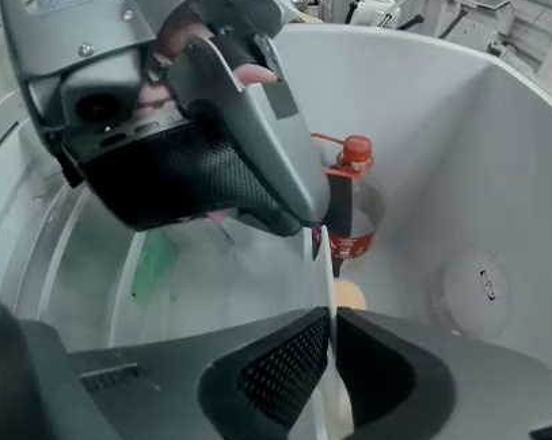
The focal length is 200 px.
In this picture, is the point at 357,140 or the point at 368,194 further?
the point at 368,194

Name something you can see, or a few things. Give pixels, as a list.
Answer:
- egg (350,298)

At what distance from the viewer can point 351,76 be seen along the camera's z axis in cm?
17.6

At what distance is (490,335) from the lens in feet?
0.44

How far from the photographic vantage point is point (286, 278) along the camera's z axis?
1.509 ft

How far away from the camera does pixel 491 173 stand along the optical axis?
14.4 centimetres

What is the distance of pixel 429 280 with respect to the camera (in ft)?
0.92

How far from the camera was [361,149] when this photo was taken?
6.97 inches

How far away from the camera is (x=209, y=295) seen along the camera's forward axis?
1.529 ft

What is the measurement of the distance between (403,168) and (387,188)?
5.1cm

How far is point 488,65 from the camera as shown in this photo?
0.11 meters

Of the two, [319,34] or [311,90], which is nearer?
[319,34]

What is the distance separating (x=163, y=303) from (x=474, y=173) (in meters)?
0.64

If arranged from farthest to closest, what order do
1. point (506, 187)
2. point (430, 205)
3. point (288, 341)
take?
point (430, 205)
point (506, 187)
point (288, 341)

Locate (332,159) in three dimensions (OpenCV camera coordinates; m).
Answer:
(0.078, -0.087, 0.275)

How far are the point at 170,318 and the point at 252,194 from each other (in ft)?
1.56

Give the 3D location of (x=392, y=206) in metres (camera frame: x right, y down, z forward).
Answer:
(0.221, -0.026, 0.349)

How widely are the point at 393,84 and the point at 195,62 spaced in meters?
0.20
